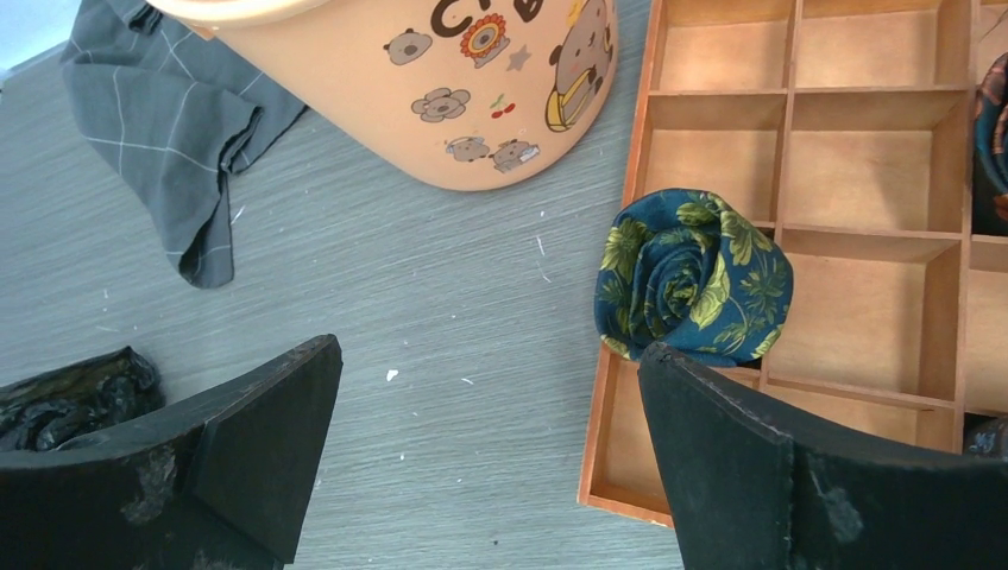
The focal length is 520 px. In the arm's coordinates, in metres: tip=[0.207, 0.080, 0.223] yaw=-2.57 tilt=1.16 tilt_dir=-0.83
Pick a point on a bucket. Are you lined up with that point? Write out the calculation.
Bucket: at (464, 83)
Where the gripper would land if lowered vertically: (594, 388)
Offset right in the image: about -0.040 m
Offset up in the image: about 0.146 m
Image right, in the arm's axes = (cos(yaw), sin(yaw)) = (cos(-2.57), sin(-2.57)) = (-0.841, -0.541)
Image up, in the arm's axes = (-sin(yaw), cos(yaw)) = (0.541, -0.841)
Move = offset right * image right + offset up * image up = -0.040 * (-0.841, -0.541) + 0.146 * (0.541, -0.841) = (0.113, -0.101) m
Target = tip + move = (0.207, 0.080) + (0.113, -0.101) = (0.320, -0.021) m
Distance to move = sqrt(0.113^2 + (-0.101)^2) = 0.152 m
Lined up (within 0.02 m)? 0.152 >= 0.02, so no
